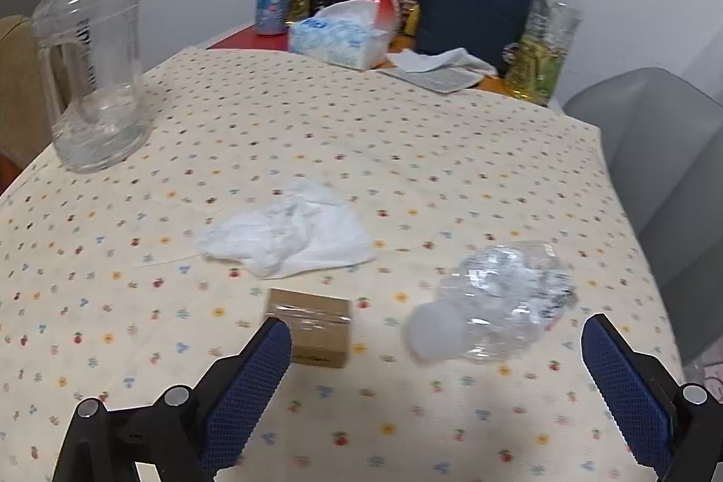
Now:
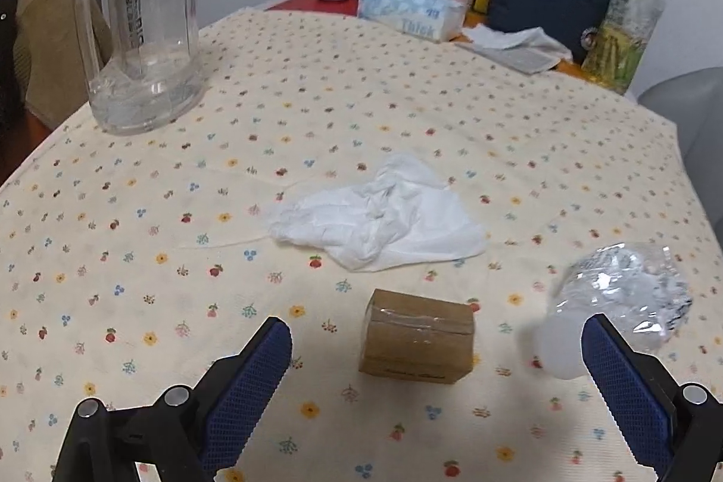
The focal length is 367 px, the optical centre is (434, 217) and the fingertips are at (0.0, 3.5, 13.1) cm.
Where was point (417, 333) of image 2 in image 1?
[304, 323]
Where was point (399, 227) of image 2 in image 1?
[298, 240]
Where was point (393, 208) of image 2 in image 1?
[294, 225]
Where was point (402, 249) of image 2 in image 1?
[302, 259]
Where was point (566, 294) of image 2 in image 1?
[444, 291]
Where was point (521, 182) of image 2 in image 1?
[420, 195]
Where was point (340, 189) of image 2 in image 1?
[254, 212]
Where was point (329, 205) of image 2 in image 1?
[243, 225]
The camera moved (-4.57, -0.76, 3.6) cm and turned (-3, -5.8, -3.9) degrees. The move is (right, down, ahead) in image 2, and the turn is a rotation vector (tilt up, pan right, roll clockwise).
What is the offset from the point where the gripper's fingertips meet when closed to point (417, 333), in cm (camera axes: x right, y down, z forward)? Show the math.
In image 1: (304, 323)
Lens distortion: too large to triangulate
Depth ≈ 14.4 cm
Right of the camera ≈ -0.7 cm
Down from the camera ≈ 4.7 cm
From the fingertips = (right, down, depth) − fingertips = (-0.7, 4.7, 14.4) − (0.0, 3.5, 13.1) = (-0.7, 1.2, 1.3) cm
Between the fingers? maybe
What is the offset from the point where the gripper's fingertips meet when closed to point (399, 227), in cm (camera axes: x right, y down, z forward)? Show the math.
In image 1: (298, 240)
Lens distortion: too large to triangulate
Depth ≈ 19.9 cm
Right of the camera = (x − centre x) × depth / focal length = (399 − 434) × 19.9 / 367 = -1.9 cm
Down from the camera = (y − centre y) × depth / focal length = (227 − 217) × 19.9 / 367 = 0.5 cm
From the fingertips = (right, down, depth) − fingertips = (-1.9, 0.5, 19.9) − (0.0, 3.5, 13.1) = (-1.9, -3.0, 6.8) cm
Between the fingers? no
